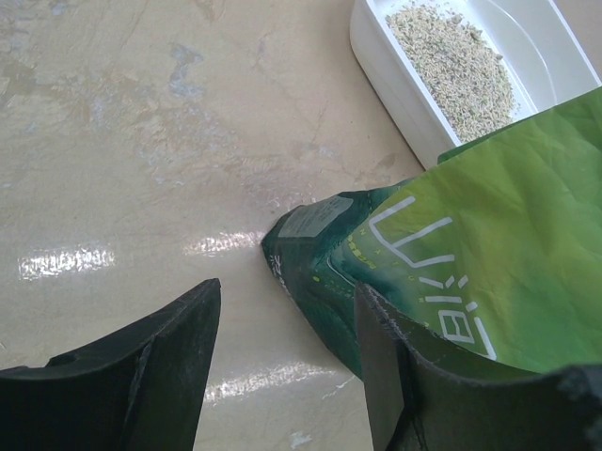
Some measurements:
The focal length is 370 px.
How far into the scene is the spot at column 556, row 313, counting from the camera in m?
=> 0.146 m
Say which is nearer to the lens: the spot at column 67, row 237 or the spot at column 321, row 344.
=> the spot at column 67, row 237
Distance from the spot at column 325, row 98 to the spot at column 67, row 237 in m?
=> 0.291 m
